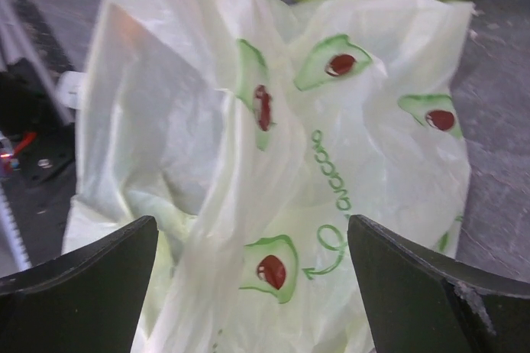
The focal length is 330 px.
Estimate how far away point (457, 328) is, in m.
0.069
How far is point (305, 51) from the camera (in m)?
0.235
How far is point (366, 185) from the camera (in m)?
0.196
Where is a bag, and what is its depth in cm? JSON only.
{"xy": [269, 122], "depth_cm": 17.4}
